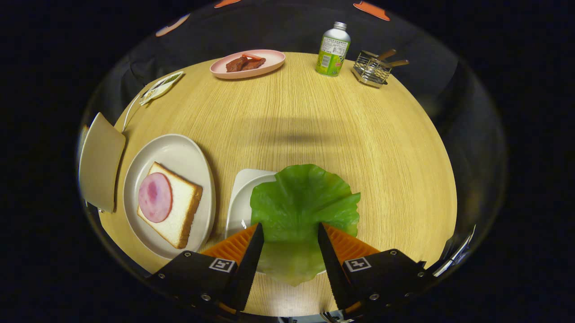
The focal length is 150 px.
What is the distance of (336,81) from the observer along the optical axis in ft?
0.96

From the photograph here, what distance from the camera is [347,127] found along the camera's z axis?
0.23m

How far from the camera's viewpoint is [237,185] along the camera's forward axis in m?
0.17

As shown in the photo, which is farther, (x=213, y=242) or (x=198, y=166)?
(x=198, y=166)

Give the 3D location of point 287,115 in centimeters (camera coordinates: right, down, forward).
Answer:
(-0.6, -9.9, 22.9)

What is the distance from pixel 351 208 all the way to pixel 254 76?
366 millimetres

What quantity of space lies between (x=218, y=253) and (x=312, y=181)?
0.12m

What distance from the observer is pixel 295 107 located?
0.779 ft

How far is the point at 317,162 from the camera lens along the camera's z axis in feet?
0.65

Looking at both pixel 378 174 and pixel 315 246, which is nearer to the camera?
pixel 315 246

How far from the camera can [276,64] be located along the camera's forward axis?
265mm

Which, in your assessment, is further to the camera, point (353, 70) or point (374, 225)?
point (353, 70)

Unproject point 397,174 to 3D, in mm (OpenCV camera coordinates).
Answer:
(172, 14, 196)

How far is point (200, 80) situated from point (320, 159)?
41.7 centimetres

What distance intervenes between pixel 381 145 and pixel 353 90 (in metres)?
0.18

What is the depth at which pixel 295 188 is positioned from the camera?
0.503 feet

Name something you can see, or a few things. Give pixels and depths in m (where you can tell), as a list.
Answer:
- wire rack [370, 69]
- light wooden table [314, 121]: 0.226 m
- small bottle [333, 49]
- round pale plate [179, 150]: 0.178 m
- leafy greens [302, 207]: 0.147 m
- pink oval plate [269, 64]

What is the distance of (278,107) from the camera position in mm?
236
